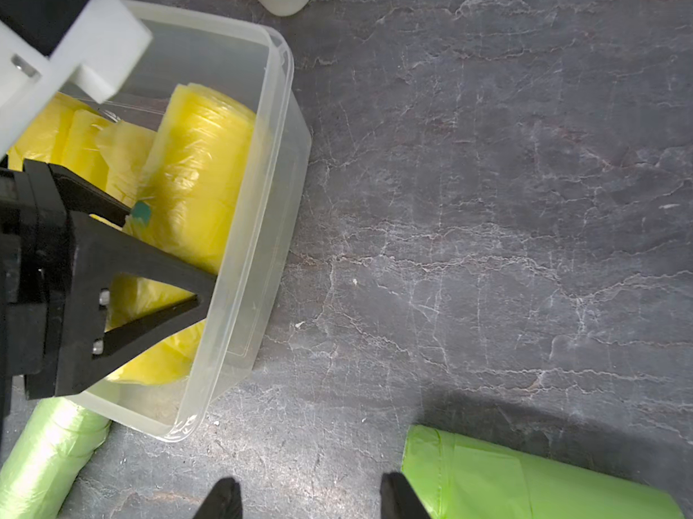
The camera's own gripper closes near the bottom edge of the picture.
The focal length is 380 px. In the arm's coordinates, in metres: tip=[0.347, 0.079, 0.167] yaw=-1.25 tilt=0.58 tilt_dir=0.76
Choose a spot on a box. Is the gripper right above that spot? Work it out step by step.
Box: at (282, 81)
Going straight down, the gripper lands at: (375, 389)
Error right in the image ≈ -0.033 m
Error up in the image ≈ 0.148 m
Image right, in the arm's axes = (cos(yaw), sin(yaw)) = (cos(-1.25), sin(-1.25)) = (0.315, -0.949)
Image up, in the arm's axes = (-sin(yaw), cos(yaw)) = (0.949, 0.315)
Move = error right × image right + error up × image up = -0.033 × (0.315, -0.949) + 0.148 × (0.949, 0.315) = (0.130, 0.078) m
Goal = tip + move = (0.347, 0.079) + (0.130, 0.078) = (0.477, 0.157) m
Length of the move = √(0.130² + 0.078²) = 0.152 m
Lined up (within 0.02 m)? 0.152 ≥ 0.02, so no
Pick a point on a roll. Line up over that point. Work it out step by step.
Roll: at (201, 169)
Going straight down, the gripper lands at: (375, 389)
Error right in the image ≈ -0.077 m
Error up in the image ≈ 0.114 m
Image right, in the arm's axes = (cos(yaw), sin(yaw)) = (cos(-1.25), sin(-1.25)) = (0.315, -0.949)
Image up, in the arm's axes = (-sin(yaw), cos(yaw)) = (0.949, 0.315)
Move = error right × image right + error up × image up = -0.077 × (0.315, -0.949) + 0.114 × (0.949, 0.315) = (0.084, 0.109) m
Goal = tip + move = (0.347, 0.079) + (0.084, 0.109) = (0.431, 0.188) m
Length of the move = √(0.084² + 0.109²) = 0.138 m
Lined up to begin with (within 0.02 m)? 0.138 ≥ 0.02, so no
